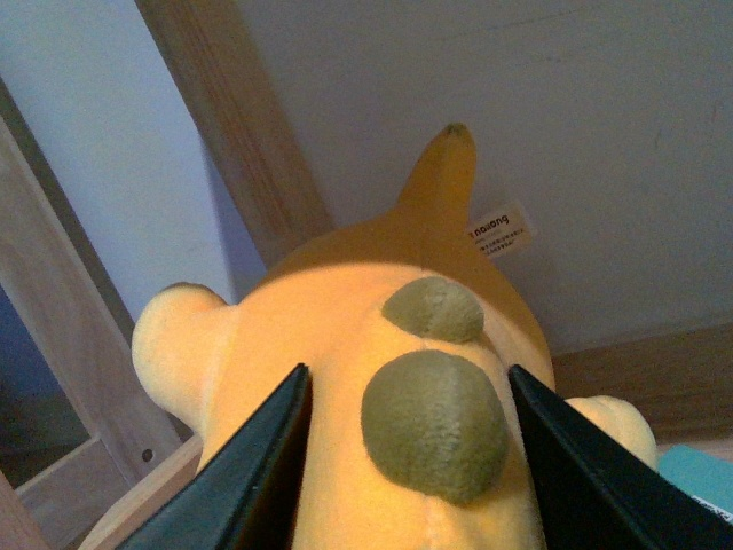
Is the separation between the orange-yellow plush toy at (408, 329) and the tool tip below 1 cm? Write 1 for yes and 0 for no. 0
